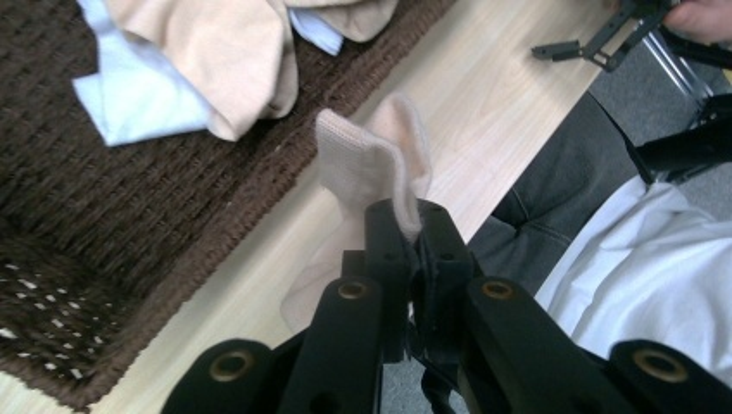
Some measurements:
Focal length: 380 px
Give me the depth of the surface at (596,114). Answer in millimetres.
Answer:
around 505 millimetres
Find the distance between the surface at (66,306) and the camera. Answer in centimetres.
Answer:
around 21 centimetres
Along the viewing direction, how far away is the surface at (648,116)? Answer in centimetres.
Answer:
around 130 centimetres
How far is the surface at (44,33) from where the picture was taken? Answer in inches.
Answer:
around 10 inches
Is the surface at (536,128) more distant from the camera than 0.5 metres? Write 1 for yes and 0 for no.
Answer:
0
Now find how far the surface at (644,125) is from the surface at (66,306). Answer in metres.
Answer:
around 1.62 metres
